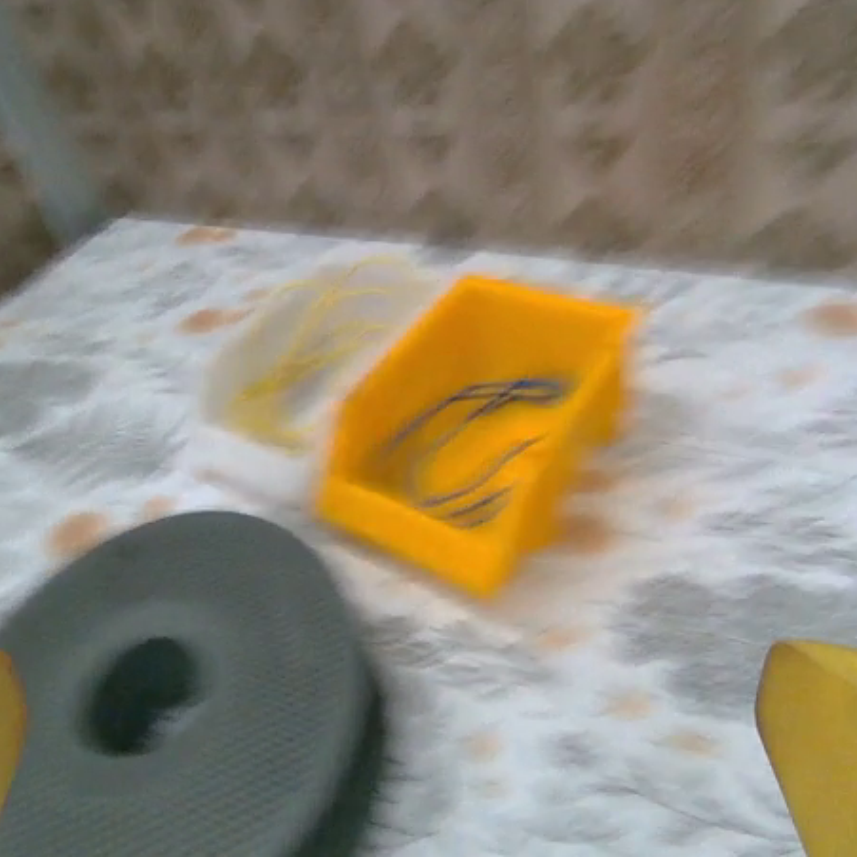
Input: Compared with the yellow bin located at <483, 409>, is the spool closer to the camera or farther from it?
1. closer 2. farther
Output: 1.
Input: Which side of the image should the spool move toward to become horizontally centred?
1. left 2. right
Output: 2.
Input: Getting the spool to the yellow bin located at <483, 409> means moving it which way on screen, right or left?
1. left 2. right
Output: 2.
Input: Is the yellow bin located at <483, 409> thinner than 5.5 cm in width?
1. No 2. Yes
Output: 1.
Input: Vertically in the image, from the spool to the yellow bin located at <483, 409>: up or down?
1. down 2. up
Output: 2.
